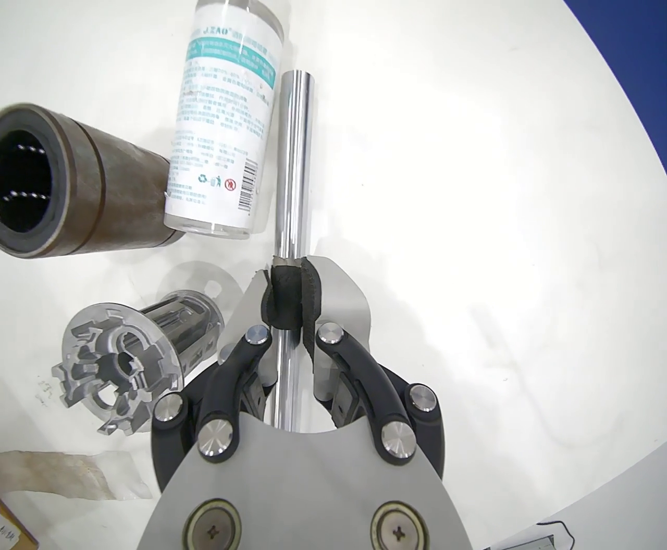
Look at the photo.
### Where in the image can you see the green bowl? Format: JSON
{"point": null}

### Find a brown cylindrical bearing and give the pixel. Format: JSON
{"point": [78, 183]}

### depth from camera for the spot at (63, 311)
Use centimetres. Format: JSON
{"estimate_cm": 16.4}

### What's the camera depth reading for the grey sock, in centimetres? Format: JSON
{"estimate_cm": null}

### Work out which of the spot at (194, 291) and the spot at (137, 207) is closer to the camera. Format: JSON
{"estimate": "spot at (137, 207)"}

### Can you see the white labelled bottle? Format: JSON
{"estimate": true}

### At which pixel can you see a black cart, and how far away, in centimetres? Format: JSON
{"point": null, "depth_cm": null}

